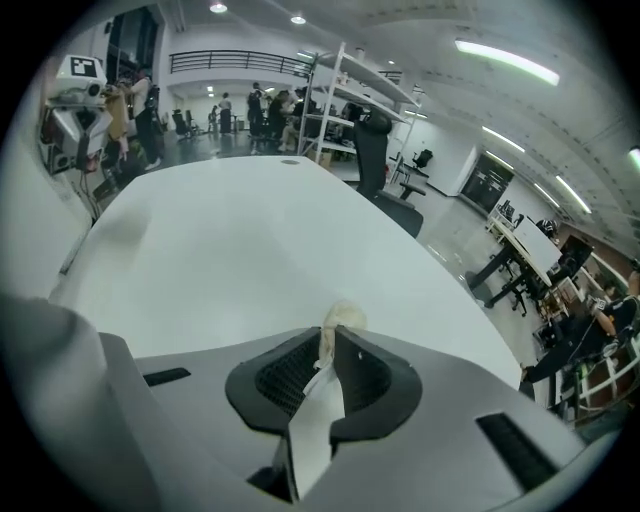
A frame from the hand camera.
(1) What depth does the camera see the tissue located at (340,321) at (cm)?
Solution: About 11.5 cm.
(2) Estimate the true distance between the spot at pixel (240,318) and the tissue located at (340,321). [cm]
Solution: About 8.1 cm.
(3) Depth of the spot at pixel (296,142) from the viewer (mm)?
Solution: About 2653 mm.
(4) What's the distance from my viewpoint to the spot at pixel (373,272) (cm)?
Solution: About 17.4 cm.
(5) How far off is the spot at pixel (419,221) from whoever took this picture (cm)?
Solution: About 108.5 cm.
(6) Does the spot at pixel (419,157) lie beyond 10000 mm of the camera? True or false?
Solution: False.
